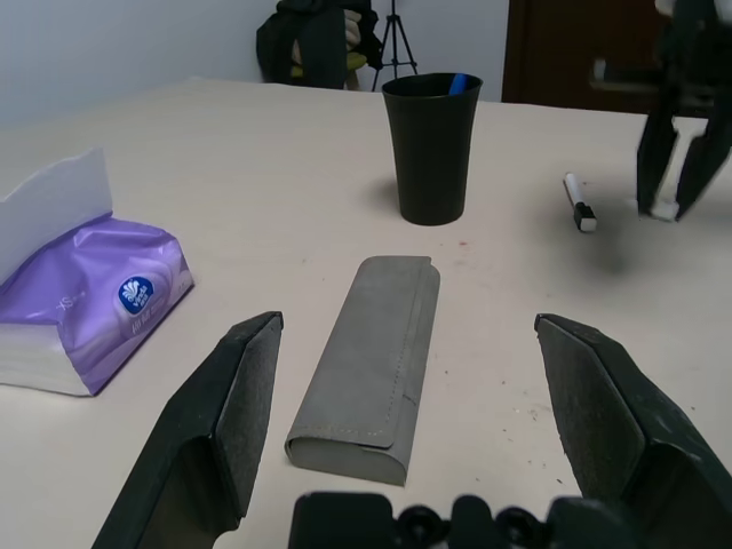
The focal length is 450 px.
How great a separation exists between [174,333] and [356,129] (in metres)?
0.436

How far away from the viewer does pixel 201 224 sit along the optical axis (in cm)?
44.7

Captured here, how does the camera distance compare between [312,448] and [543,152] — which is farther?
[543,152]

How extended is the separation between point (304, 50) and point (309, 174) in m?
1.233

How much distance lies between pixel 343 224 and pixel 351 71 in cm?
149.3

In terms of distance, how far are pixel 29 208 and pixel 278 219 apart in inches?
8.49

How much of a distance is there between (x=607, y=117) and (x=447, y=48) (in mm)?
1820

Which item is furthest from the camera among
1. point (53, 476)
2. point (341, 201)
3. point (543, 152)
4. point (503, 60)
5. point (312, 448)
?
point (503, 60)

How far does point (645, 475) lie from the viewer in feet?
0.240

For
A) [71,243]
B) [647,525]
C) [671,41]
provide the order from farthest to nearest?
[71,243] → [671,41] → [647,525]

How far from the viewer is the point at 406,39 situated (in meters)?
2.270

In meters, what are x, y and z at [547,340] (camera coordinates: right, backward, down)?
(0.046, -0.112, 0.017)

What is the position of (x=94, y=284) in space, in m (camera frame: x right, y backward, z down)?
(-0.167, -0.276, 0.008)

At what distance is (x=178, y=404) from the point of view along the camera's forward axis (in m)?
0.081

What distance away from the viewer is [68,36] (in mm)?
1265

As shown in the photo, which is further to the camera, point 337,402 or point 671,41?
point 671,41

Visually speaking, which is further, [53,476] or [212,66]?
[212,66]

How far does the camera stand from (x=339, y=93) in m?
0.850

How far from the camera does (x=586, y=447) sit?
0.090m

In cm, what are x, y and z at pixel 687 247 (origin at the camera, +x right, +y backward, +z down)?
(24.3, -33.6, -1.7)

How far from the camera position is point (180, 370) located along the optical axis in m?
0.282

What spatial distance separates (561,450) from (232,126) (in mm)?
683

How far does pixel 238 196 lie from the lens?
19.54 inches
